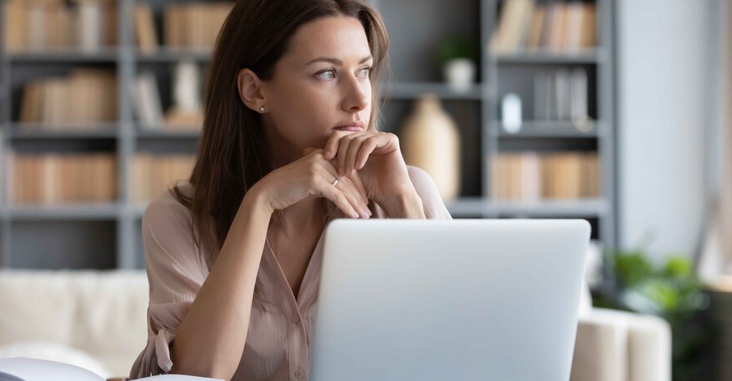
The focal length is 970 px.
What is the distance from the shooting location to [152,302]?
153 centimetres

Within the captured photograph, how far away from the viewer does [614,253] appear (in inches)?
185

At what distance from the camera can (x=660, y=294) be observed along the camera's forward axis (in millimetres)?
4370

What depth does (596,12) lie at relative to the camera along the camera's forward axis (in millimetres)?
4896

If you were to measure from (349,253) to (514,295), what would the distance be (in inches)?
7.2

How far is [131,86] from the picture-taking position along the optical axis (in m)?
4.72

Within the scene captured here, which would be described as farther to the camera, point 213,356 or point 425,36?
point 425,36

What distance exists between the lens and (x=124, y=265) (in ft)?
15.5

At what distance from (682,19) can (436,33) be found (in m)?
1.22

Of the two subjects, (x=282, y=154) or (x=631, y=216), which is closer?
(x=282, y=154)

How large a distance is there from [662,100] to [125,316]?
2.82 meters

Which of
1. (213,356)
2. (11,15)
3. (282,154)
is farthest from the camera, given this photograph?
(11,15)

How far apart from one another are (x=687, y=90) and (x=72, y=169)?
305cm

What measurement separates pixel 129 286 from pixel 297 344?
2345 millimetres

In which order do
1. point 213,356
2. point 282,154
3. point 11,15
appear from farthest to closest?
point 11,15, point 282,154, point 213,356

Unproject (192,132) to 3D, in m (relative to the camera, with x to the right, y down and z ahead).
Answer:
(-0.85, -0.28, 4.76)

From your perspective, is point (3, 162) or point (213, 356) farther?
point (3, 162)

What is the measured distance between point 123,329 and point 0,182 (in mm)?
1473

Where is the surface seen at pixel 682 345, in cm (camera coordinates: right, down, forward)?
(142, 70, 442)

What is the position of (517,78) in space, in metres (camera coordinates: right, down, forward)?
(0.79, -0.58, 5.08)

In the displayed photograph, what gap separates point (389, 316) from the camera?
3.19 feet

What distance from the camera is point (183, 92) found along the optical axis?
474 centimetres

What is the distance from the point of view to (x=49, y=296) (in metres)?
3.68
